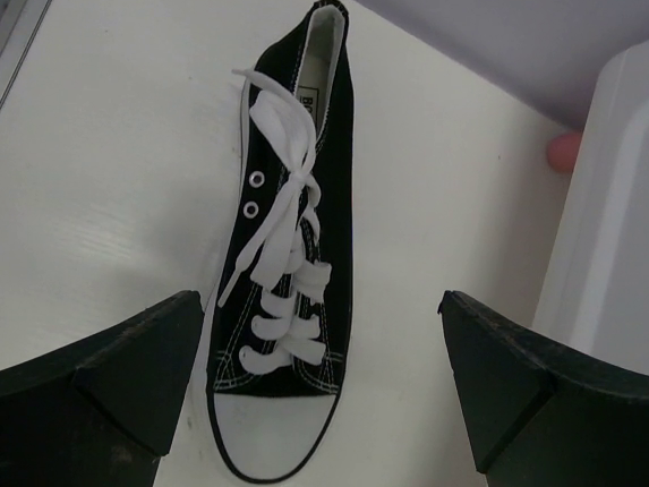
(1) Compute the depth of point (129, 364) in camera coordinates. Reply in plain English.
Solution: 10.0 centimetres or so.
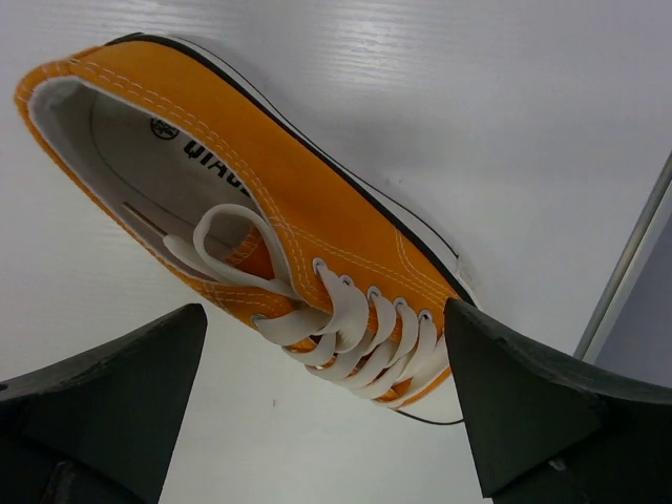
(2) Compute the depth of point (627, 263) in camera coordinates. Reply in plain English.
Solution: 23.9 centimetres or so.
